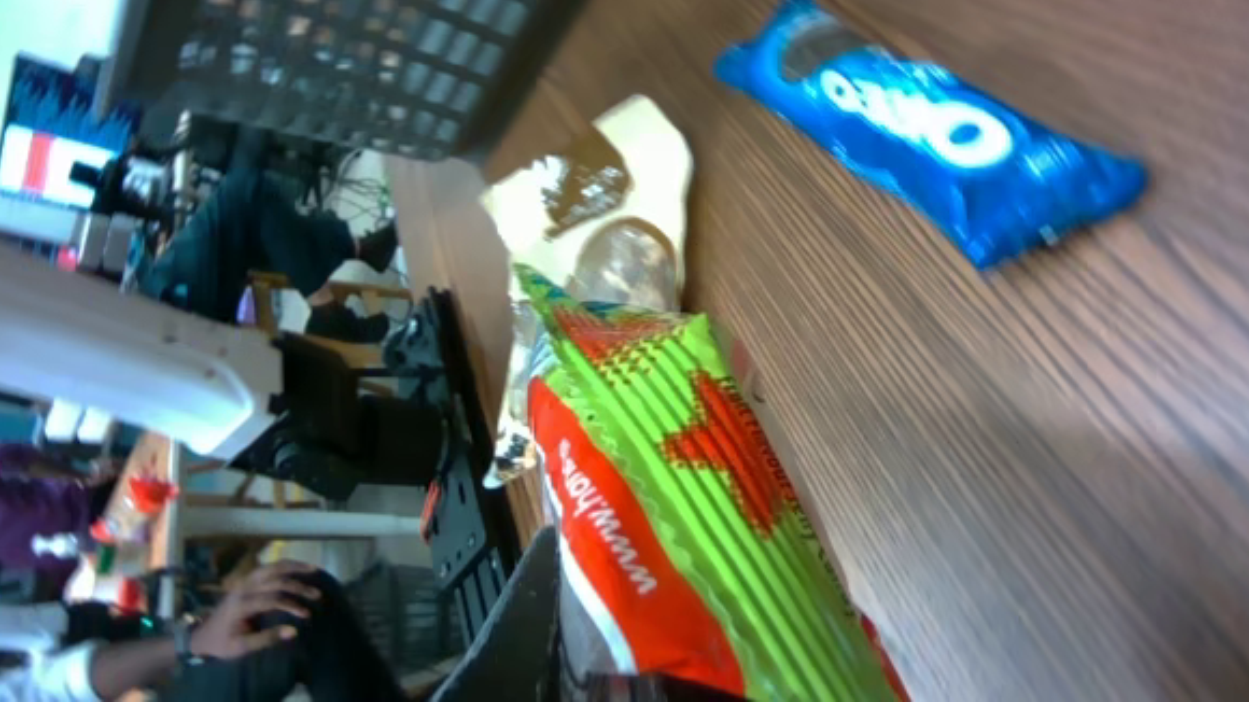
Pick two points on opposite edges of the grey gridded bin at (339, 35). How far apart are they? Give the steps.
Physical size ≈ 28.0 cm
Edge pixels: (115, 43), (539, 43)
Apparent size = 539 - 115 = 424 px
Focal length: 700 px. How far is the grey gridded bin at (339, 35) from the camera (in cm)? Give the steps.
Depth = focal length × physical size / apparent size = 700 × 28.0 / 424 = 46.2 cm
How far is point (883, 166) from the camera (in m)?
0.281
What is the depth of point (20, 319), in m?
0.319
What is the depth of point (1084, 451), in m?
0.230
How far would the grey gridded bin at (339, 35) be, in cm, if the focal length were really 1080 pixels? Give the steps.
Depth = focal length × physical size / apparent size = 1080 × 28.0 / 424 = 71.3 cm
